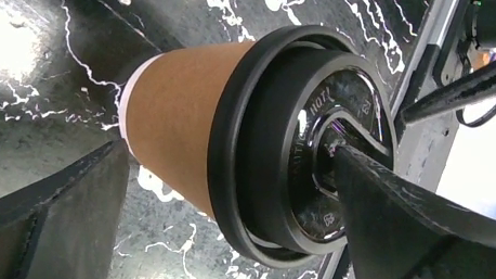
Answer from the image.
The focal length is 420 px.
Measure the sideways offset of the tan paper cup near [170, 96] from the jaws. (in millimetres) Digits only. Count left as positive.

+24

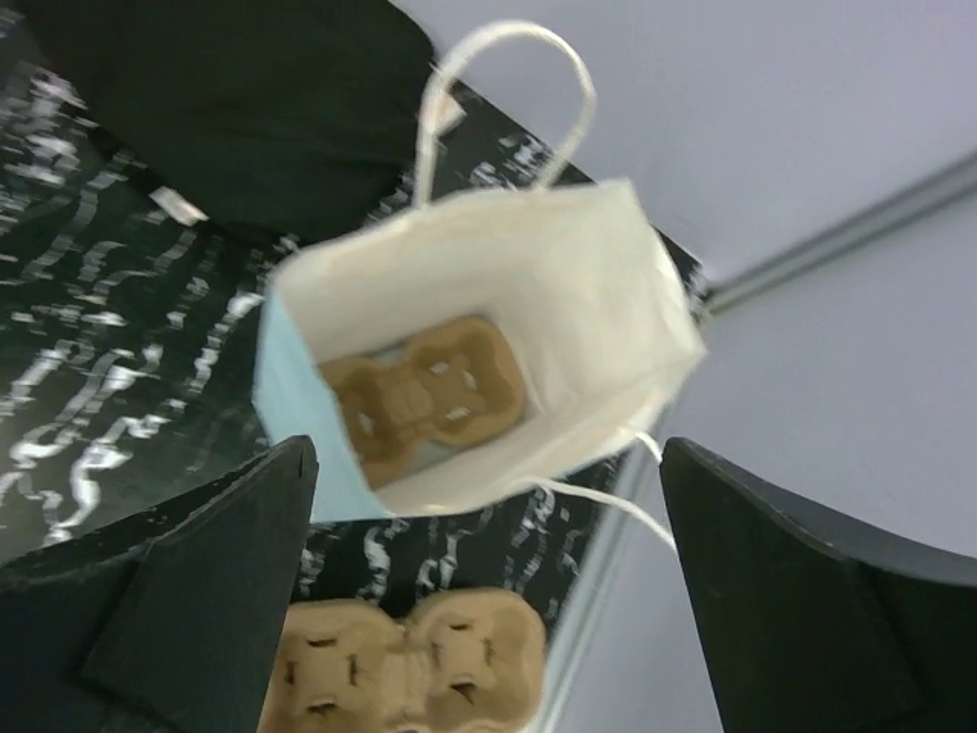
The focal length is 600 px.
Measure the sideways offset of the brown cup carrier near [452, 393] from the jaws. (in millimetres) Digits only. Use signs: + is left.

+35

